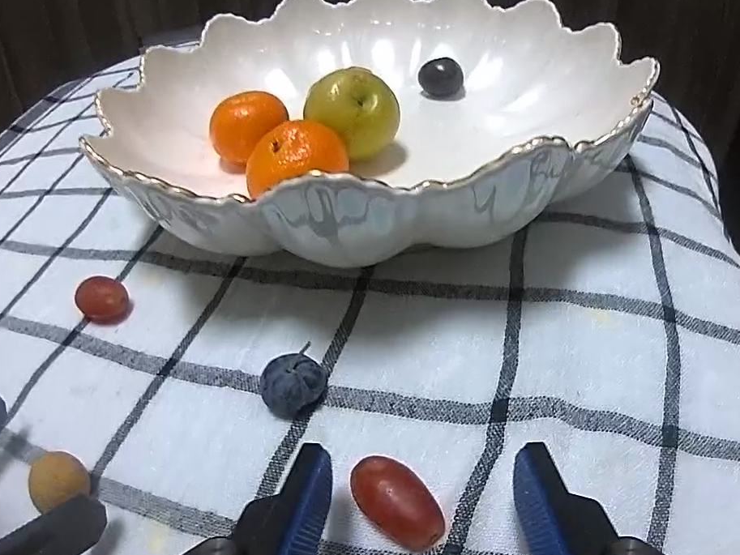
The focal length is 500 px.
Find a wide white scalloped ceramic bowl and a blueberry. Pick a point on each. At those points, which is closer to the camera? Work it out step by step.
Wide white scalloped ceramic bowl: pixel (548, 113), depth ≈ 26.5 cm
Blueberry: pixel (292, 383), depth ≈ 15.3 cm
Comparison: 15.3 < 26.5
Answer: blueberry
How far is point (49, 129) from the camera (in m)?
0.32
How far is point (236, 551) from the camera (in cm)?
7.6
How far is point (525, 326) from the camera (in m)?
0.18
